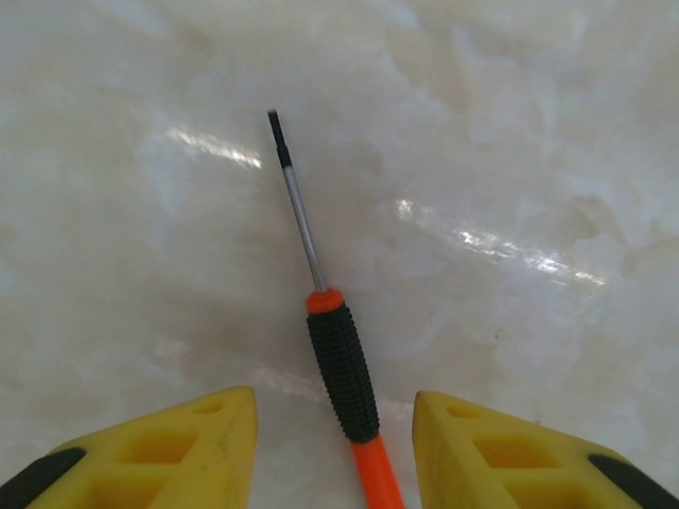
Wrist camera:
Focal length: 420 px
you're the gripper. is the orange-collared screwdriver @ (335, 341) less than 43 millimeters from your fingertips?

Yes

